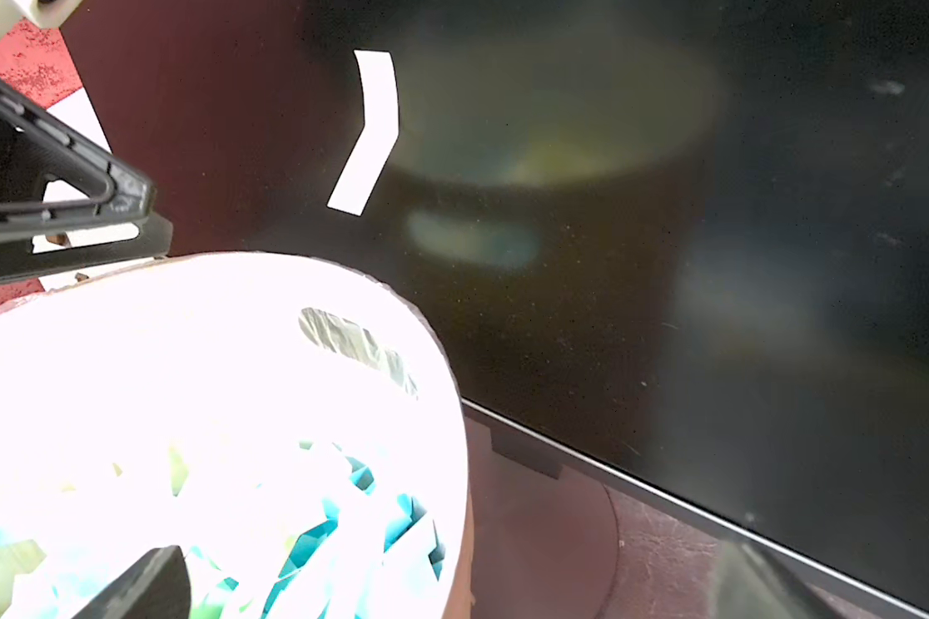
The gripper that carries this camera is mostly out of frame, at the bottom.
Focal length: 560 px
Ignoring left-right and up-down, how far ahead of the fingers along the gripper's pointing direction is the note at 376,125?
The note at 376,125: 209 mm.
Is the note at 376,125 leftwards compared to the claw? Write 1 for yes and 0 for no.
1
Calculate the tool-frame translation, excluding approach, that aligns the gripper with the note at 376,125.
Move the gripper 34 mm left and 21 mm up.
